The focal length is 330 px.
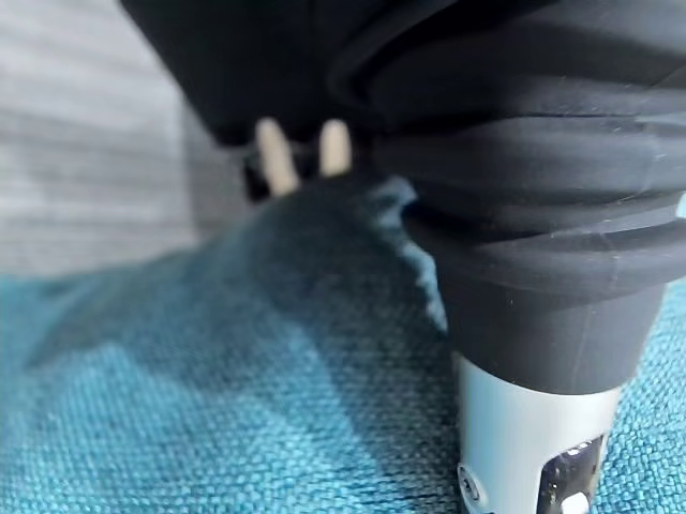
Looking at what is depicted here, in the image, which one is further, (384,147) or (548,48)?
(384,147)

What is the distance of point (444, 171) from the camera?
0.064 m

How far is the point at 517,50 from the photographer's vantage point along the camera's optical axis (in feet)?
0.173

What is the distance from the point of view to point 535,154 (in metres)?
0.055

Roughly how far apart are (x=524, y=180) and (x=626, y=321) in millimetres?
34

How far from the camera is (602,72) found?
0.051m

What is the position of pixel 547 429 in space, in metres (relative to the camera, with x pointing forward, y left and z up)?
(0.068, -0.040, -0.031)

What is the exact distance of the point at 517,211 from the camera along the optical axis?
0.060 metres

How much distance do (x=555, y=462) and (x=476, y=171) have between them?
2.44 inches

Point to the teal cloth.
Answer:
(215,407)

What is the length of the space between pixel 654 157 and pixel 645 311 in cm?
2.8

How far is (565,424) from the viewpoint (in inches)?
2.64

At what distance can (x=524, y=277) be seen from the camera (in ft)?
0.196

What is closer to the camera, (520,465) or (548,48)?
(548,48)

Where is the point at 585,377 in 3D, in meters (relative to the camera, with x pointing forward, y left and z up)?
(0.064, -0.045, -0.019)

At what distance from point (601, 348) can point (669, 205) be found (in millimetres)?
29

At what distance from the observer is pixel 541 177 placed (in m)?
0.055
